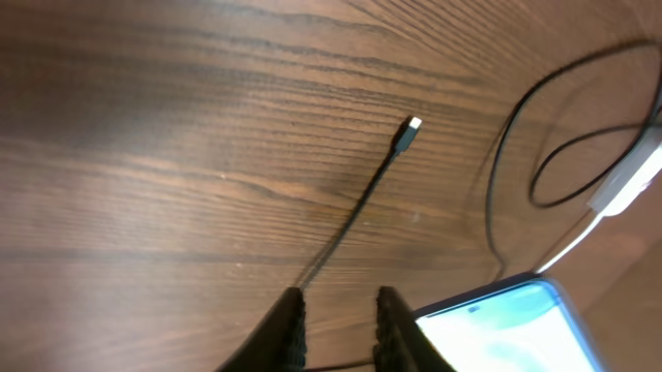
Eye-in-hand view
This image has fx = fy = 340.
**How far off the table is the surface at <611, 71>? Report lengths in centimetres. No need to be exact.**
About 0 cm

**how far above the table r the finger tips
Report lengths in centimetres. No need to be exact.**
About 14 cm

